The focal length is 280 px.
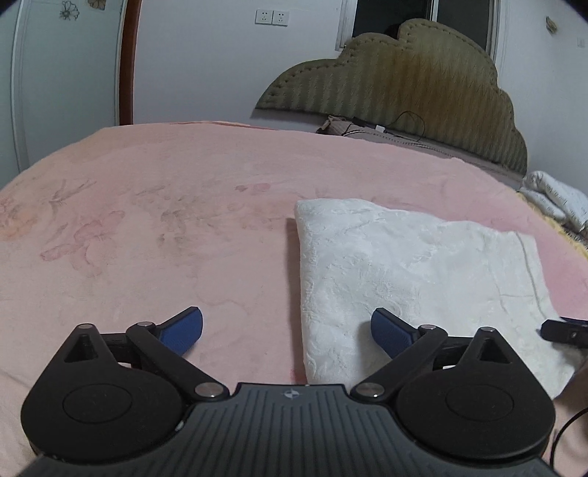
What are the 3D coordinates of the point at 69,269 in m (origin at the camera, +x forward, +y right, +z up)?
(0.174, -0.190, -0.018)

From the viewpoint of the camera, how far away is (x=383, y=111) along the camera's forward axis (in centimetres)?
125.2

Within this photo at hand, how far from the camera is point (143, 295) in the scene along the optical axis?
0.574 ft

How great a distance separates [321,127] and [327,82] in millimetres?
246

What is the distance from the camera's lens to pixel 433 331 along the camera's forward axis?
0.09m

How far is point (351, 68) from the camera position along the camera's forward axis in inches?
44.60

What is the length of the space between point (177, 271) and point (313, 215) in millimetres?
120

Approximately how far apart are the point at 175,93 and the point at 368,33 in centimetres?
103.2

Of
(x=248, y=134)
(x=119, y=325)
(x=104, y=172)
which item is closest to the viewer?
(x=119, y=325)

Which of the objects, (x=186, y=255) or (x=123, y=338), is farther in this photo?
(x=186, y=255)

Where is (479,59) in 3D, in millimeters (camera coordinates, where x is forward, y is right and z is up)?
(1035, 1087, 1106)

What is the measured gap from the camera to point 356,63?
111.7 cm

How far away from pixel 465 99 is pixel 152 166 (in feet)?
5.31

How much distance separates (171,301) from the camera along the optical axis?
17.7cm

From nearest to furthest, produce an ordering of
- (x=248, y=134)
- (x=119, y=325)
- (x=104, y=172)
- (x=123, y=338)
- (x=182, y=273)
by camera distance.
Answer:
(x=123, y=338)
(x=119, y=325)
(x=182, y=273)
(x=104, y=172)
(x=248, y=134)

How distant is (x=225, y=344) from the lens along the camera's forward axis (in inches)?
6.28

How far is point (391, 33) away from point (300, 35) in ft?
1.63

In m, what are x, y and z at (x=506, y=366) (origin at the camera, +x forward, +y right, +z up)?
(0.058, 0.064, -0.035)

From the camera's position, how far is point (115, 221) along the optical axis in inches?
9.31

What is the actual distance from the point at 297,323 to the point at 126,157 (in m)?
0.39

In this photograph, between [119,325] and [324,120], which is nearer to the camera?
[119,325]

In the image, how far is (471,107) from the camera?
1193 mm
